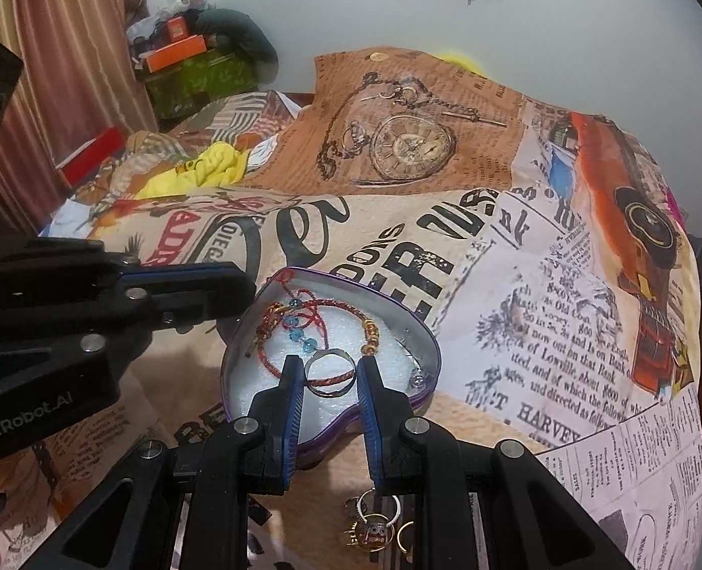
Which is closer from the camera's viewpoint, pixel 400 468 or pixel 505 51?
pixel 400 468

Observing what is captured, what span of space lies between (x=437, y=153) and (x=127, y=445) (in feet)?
1.558

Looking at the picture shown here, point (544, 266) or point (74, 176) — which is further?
point (74, 176)

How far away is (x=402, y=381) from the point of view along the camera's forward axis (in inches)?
5.36

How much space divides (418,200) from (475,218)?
0.054m

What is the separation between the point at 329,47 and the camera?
113.7 centimetres

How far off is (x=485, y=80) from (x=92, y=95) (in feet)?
5.840

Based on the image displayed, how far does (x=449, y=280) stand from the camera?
196 mm

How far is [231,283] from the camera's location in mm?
109

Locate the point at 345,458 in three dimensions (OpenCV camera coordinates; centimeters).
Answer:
(-0.1, 8.3, 13.4)

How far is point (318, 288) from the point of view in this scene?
170 millimetres

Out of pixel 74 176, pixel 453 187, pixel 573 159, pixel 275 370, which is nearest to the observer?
pixel 275 370

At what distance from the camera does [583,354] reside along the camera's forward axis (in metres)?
0.156

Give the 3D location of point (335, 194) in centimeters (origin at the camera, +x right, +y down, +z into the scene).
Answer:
(-2.0, -12.4, 41.7)

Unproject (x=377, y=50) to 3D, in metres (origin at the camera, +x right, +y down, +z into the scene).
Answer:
(0.061, -0.450, 0.478)

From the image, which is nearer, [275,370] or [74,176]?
[275,370]

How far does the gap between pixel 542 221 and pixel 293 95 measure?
81.2 centimetres

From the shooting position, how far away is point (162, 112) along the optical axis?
49.82 inches

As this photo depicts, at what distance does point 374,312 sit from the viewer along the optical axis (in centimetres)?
16.2

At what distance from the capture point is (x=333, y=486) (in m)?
0.124

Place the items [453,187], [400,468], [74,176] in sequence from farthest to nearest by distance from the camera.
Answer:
[74,176] → [453,187] → [400,468]

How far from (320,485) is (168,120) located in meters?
1.811

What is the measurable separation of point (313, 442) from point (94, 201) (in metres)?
0.851
